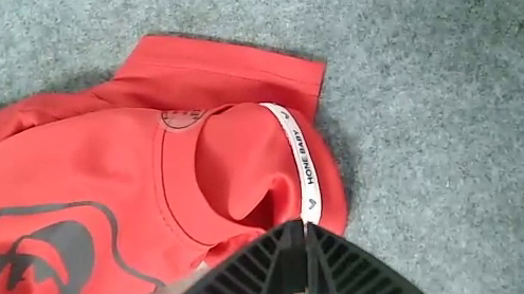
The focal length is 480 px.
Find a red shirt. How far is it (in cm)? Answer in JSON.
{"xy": [124, 171], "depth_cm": 21.8}
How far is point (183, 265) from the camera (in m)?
0.22
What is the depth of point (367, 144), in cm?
25.4
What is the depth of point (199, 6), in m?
0.26
